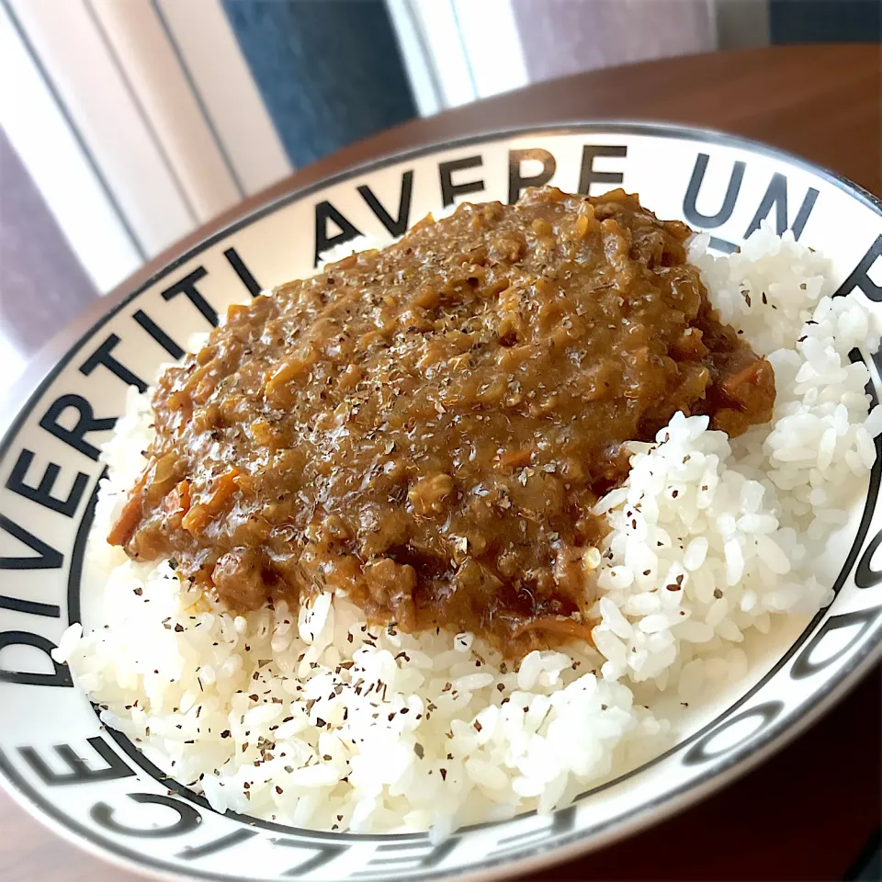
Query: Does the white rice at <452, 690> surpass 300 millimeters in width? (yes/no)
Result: no
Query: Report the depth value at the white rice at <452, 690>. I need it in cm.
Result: 28.6
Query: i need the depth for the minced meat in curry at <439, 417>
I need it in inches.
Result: 11.6
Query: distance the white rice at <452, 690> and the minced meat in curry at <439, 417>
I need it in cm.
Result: 5.8
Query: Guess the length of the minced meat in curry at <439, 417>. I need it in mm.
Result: 141
